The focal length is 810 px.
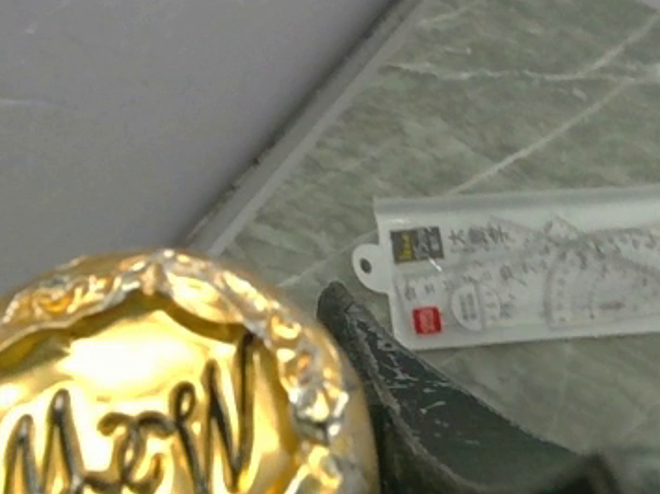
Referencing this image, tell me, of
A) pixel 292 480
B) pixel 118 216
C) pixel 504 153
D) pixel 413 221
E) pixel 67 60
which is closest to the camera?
pixel 292 480

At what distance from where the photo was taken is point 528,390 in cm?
38.9

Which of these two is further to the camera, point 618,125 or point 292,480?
point 618,125

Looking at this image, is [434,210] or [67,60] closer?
[67,60]

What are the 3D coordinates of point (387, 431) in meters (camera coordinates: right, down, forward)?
(0.006, 0.018, 0.082)

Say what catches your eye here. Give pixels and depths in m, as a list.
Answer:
- packaged protractor (551,266): 0.417 m

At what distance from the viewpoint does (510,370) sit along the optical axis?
39.3cm

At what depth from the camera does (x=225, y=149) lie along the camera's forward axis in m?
0.418

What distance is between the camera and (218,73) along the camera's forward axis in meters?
0.359

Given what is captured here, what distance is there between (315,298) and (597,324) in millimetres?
138

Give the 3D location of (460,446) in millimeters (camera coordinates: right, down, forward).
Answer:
(12, 19, 77)

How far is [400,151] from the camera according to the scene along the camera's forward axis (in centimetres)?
44.4

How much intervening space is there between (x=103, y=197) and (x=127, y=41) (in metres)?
0.075

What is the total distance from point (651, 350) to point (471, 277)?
0.300ft

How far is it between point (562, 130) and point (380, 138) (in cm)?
10.3

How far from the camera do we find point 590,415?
0.387 meters

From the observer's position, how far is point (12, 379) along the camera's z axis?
2.68 inches

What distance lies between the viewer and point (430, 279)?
1.333ft
